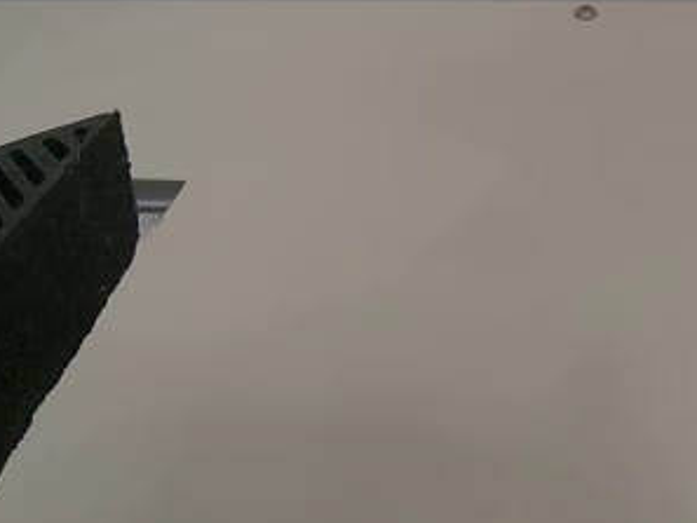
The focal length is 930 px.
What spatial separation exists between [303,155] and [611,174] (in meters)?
0.162

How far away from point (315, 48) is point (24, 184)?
48.7 centimetres

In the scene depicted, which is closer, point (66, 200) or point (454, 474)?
point (66, 200)

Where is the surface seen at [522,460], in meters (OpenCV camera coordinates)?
(0.062, 0.070, 0.331)

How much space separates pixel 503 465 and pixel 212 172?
24.0 cm

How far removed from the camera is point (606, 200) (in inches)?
16.59

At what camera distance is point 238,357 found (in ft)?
1.300

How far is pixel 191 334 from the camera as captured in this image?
411 millimetres

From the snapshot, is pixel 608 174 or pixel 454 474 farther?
pixel 608 174

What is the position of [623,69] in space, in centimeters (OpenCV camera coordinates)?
(15.4, -10.8, 49.9)

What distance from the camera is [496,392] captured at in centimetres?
35.4

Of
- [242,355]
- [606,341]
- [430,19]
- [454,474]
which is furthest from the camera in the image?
[430,19]

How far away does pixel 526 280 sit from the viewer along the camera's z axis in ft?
1.295

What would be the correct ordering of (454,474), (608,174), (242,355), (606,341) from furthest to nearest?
1. (608,174)
2. (242,355)
3. (606,341)
4. (454,474)

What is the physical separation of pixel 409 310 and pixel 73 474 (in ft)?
0.458

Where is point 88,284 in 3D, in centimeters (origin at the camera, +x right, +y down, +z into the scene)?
(-3.1, 0.2, 11.7)

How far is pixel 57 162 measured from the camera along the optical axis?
0.367 feet

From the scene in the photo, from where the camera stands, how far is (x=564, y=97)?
49.0cm

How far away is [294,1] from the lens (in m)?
0.631

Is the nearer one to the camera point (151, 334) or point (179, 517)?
point (179, 517)

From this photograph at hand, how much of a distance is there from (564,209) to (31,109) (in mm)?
339

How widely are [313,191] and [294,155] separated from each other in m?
0.035

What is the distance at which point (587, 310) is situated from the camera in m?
0.374
